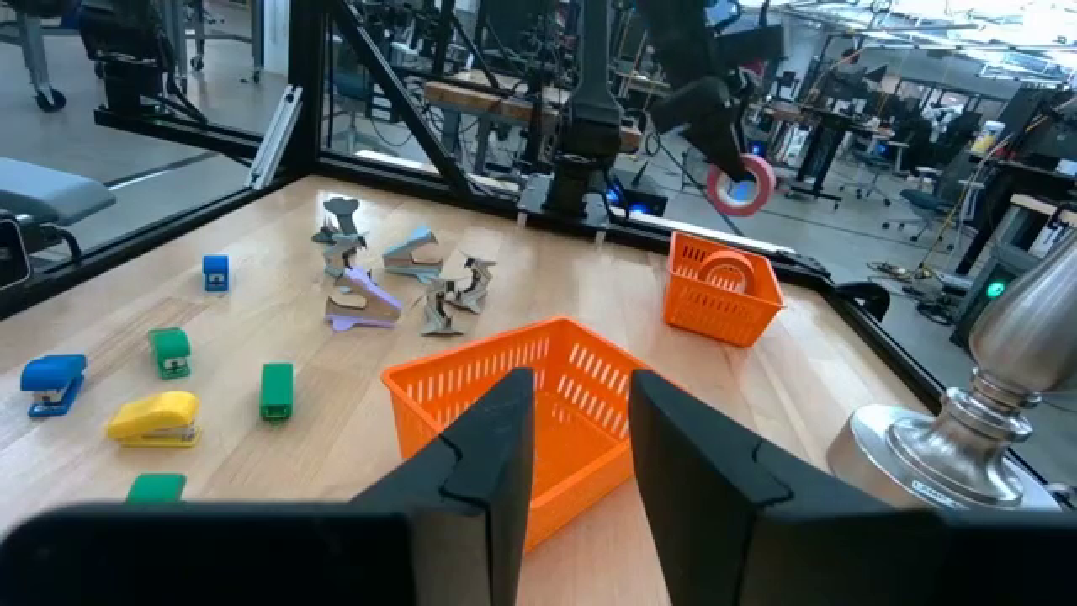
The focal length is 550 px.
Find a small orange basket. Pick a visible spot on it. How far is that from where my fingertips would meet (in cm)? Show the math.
Where the fingertips would meet: at (588, 395), depth ~ 10.9 cm
Small orange basket: at (724, 313), depth ~ 52.6 cm
Ahead = object depth - fingertip depth = 52.6 - 10.9 = 41.7 cm
Right of the fingertips ~ 17.2 cm
Down from the fingertips ~ -0.7 cm
Straight-line distance = sqrt(ahead**2 + right**2 + down**2) = sqrt(41.7**2 + 17.2**2 + (-0.7)**2) = 45.1 cm
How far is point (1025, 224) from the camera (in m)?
3.45
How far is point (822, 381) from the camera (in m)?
0.51
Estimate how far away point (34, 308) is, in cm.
35.8
